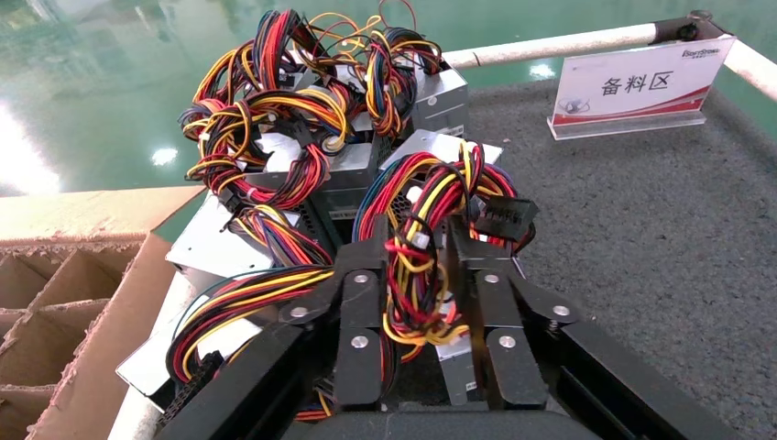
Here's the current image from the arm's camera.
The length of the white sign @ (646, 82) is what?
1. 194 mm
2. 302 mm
1
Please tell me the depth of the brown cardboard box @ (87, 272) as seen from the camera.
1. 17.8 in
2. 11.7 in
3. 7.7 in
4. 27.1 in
1
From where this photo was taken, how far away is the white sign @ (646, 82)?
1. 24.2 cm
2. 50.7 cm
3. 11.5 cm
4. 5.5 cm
2
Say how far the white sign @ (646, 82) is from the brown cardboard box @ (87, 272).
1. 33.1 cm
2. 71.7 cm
2
